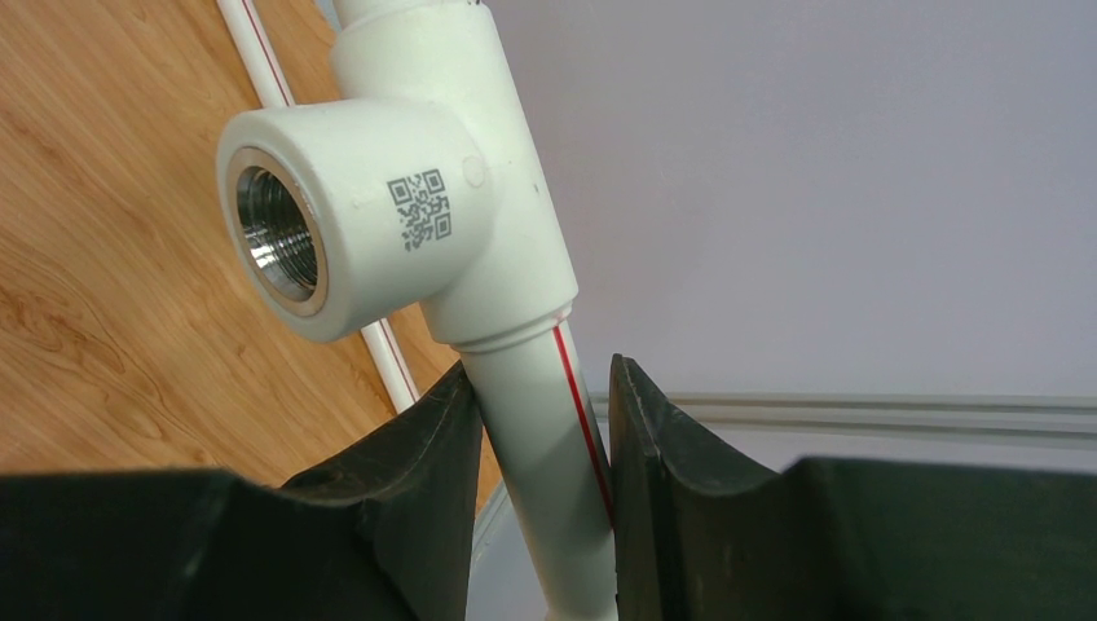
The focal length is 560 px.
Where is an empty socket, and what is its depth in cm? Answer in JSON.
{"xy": [278, 238], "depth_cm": 9.9}
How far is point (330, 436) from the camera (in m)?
0.49
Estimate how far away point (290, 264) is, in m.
0.10
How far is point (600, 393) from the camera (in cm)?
74.5
